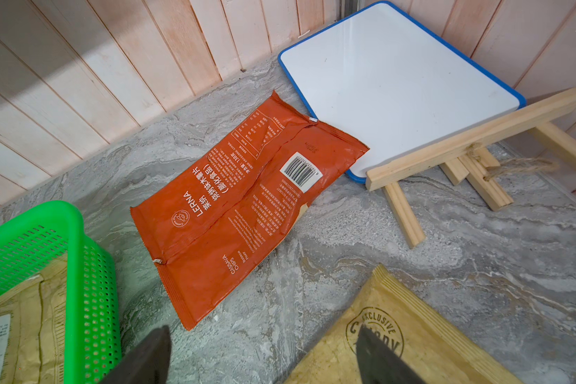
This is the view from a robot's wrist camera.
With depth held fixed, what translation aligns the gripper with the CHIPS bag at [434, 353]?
Roughly 14.0 centimeters to the right and 9.8 centimeters down.

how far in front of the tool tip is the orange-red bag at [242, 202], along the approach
Roughly 23.3 centimeters ahead of the tips.

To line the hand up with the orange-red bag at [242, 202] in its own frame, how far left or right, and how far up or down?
In the gripper's frame, pointing the fingers straight at the orange-red bag at [242, 202] calls for a shift of 3.2 centimeters to the left and 5.5 centimeters down.

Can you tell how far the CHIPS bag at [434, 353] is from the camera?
It's roughly 19.1 centimeters from the lens.

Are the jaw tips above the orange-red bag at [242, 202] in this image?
No.

